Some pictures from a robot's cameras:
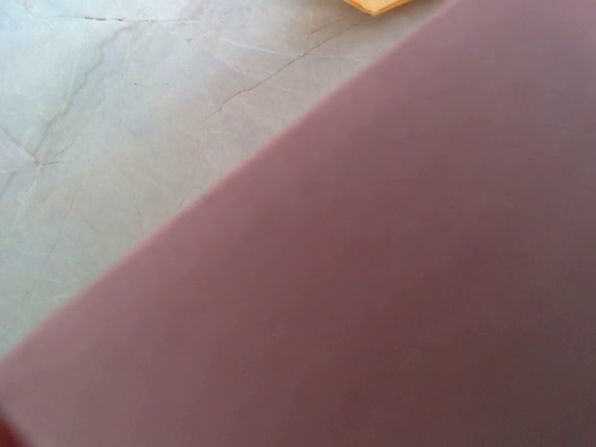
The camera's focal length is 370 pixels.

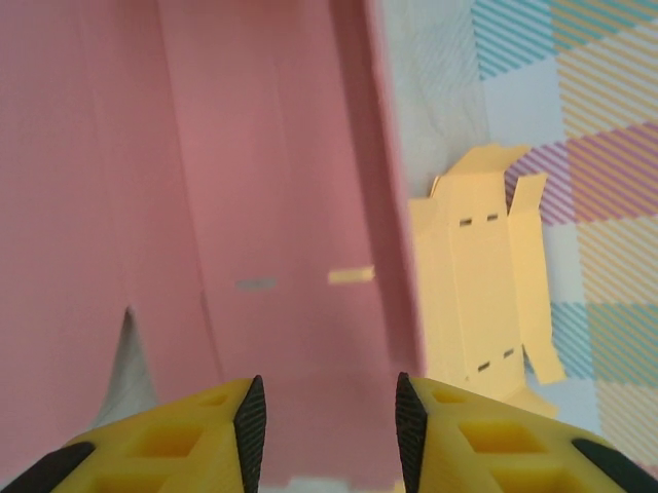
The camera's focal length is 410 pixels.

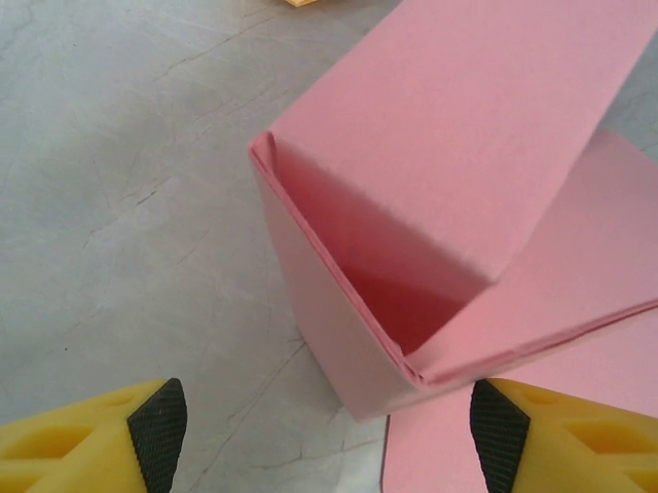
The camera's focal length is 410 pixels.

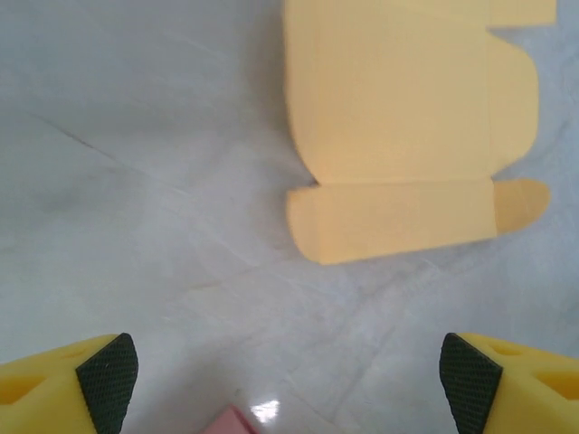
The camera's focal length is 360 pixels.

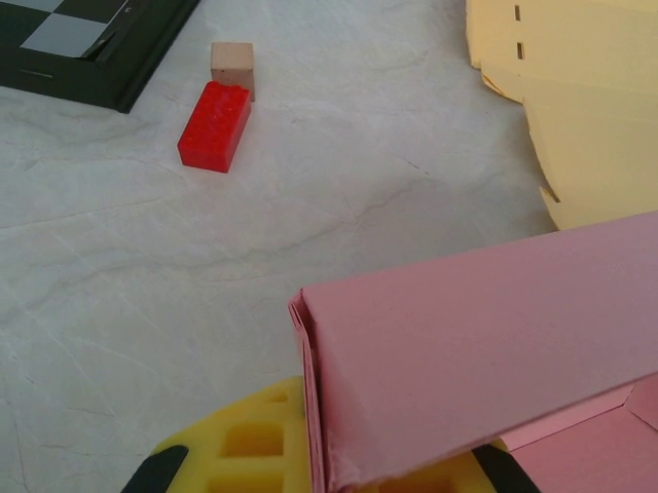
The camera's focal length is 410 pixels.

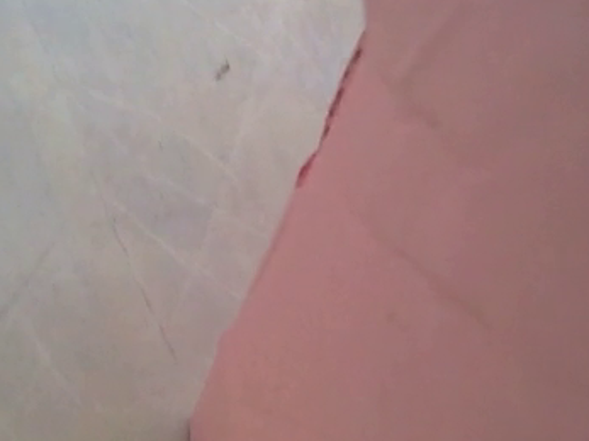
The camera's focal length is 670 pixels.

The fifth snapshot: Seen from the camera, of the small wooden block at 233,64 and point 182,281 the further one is the small wooden block at 233,64.
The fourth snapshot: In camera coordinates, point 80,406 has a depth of 7.0 centimetres.
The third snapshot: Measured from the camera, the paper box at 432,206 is 5.6 centimetres away.
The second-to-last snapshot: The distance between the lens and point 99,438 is 19.0 centimetres.
